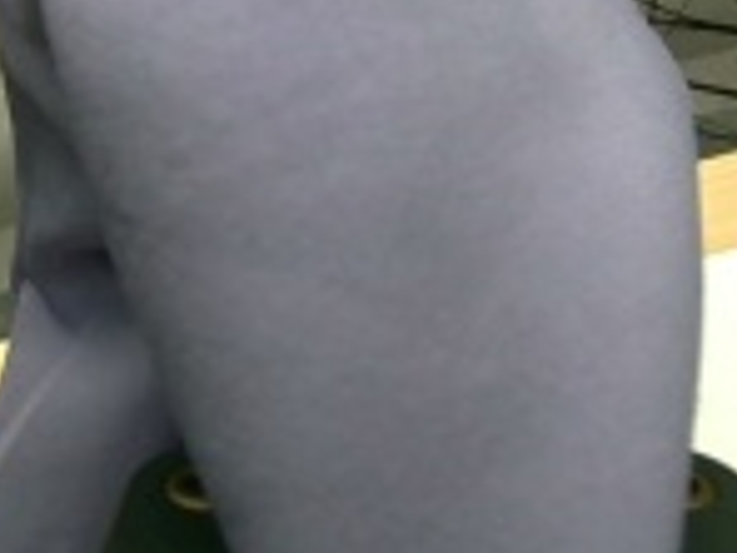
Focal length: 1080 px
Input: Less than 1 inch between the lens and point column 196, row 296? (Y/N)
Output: N
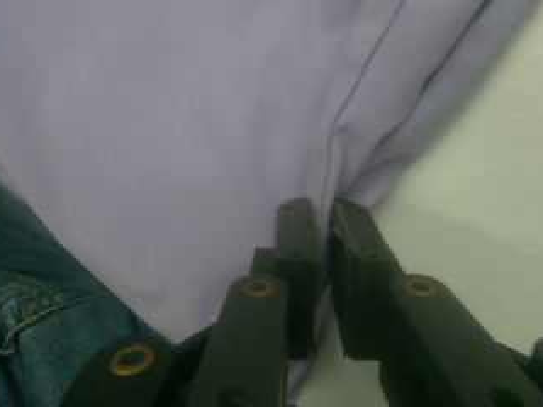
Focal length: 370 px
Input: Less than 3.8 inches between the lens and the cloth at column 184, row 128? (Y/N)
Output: N
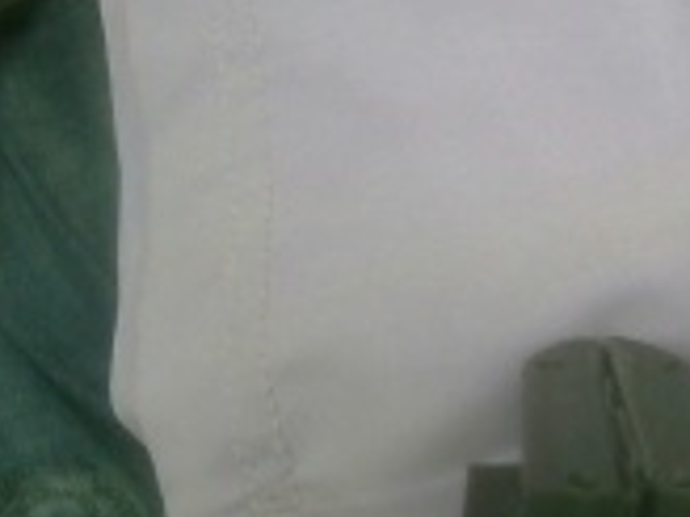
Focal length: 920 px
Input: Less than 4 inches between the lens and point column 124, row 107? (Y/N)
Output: N
